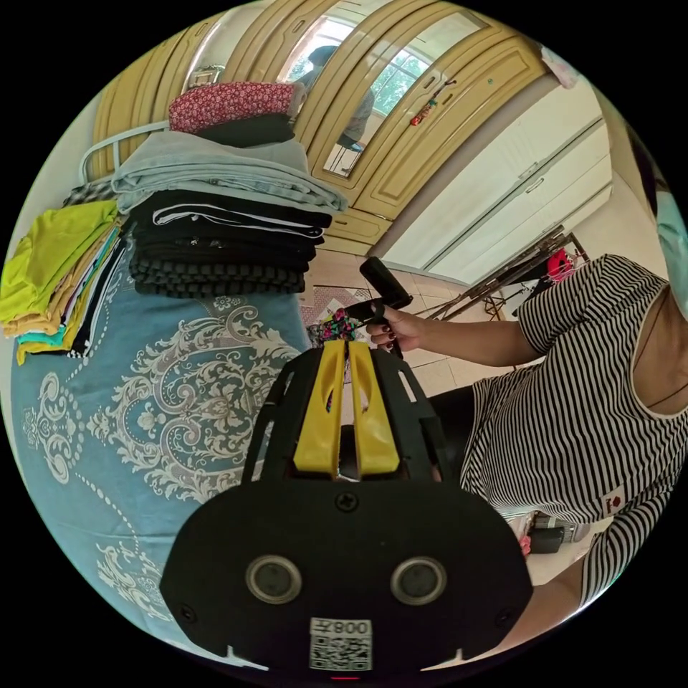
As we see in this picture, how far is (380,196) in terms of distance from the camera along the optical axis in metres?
1.40

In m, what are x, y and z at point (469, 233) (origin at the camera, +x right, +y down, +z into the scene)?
(1.472, -1.390, 1.912)

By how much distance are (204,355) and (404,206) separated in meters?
2.01

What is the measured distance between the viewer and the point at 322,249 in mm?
1827

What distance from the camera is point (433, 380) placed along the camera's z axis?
84.65 inches

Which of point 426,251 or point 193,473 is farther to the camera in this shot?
point 426,251

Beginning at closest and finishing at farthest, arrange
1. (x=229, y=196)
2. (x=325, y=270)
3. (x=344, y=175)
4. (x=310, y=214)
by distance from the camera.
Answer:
(x=229, y=196)
(x=310, y=214)
(x=344, y=175)
(x=325, y=270)

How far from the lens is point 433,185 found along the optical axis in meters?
1.33

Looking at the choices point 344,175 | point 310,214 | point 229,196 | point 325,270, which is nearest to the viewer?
point 229,196

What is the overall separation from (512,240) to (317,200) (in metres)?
3.24

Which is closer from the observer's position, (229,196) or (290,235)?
(229,196)

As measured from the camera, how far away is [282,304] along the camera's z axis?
62.0 cm

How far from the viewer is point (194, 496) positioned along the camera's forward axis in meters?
0.33

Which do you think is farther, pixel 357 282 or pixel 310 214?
pixel 357 282

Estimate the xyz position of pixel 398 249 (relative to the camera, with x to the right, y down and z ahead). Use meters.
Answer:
(0.561, -1.105, 2.004)

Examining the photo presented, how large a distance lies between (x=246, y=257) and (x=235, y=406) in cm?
40.2

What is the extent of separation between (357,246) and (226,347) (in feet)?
6.16

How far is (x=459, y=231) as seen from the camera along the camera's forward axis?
1.87 metres

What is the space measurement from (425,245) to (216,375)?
7.810ft

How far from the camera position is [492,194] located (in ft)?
4.31

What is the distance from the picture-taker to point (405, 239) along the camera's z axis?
1881mm

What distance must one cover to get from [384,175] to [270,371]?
5.403ft

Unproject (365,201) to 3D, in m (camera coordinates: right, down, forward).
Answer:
(0.160, -1.250, 1.427)
